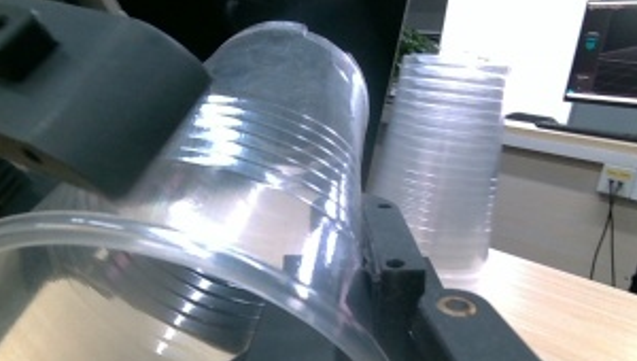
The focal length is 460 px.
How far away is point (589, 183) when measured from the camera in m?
1.364

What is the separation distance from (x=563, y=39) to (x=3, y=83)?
2492mm

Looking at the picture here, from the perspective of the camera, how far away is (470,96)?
201mm

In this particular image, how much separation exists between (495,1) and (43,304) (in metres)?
2.674

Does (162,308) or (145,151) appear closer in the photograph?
(145,151)

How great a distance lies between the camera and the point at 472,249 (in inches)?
8.30

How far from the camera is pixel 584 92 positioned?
178.2 centimetres

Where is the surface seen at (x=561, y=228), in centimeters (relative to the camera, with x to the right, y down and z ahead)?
(74.4, 14.7, 141.9)

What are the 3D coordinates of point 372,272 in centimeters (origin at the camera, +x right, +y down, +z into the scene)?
(0.9, 1.6, 8.0)

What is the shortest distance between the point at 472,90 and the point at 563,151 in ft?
4.511

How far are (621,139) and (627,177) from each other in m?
0.172

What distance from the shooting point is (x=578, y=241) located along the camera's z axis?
4.549 ft

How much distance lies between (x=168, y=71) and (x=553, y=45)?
2.491 meters

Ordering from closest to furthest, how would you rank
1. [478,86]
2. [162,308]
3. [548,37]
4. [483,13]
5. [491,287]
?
[162,308] → [478,86] → [491,287] → [548,37] → [483,13]

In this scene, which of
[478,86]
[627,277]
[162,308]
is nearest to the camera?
[162,308]

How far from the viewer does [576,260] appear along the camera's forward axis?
139.1 centimetres

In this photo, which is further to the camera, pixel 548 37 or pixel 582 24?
pixel 548 37

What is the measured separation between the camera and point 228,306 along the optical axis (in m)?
0.110

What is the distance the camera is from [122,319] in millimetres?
112

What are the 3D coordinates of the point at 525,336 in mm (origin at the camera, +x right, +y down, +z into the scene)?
(157, 118, 346)

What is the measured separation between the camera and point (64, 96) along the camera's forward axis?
55 mm

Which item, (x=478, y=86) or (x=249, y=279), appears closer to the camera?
(x=249, y=279)

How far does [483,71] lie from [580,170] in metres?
1.375
